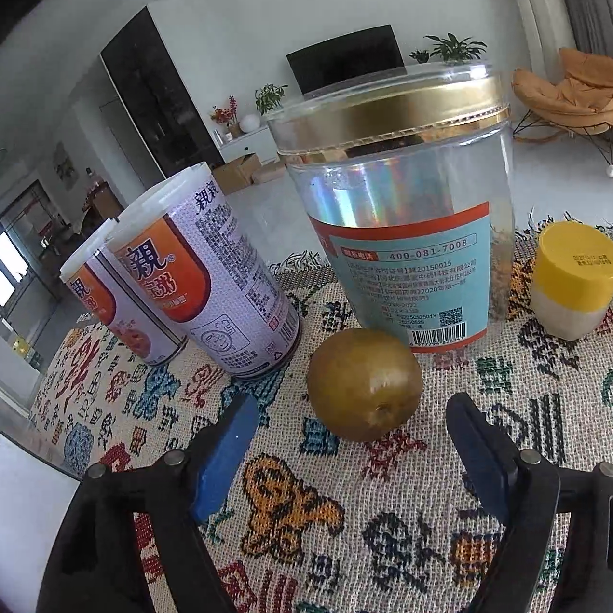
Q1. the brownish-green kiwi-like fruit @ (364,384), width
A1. 4.5 cm

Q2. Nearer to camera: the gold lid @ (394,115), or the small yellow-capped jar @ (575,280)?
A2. the gold lid

